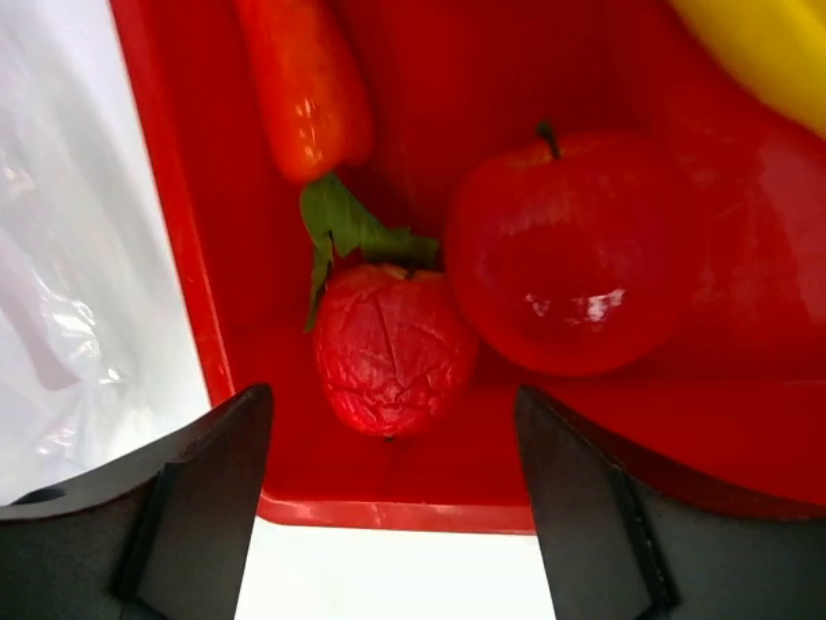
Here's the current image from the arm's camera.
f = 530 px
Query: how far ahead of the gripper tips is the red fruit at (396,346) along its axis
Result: 1.2 in
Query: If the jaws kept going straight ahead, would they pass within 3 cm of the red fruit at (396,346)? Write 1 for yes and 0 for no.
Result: 1
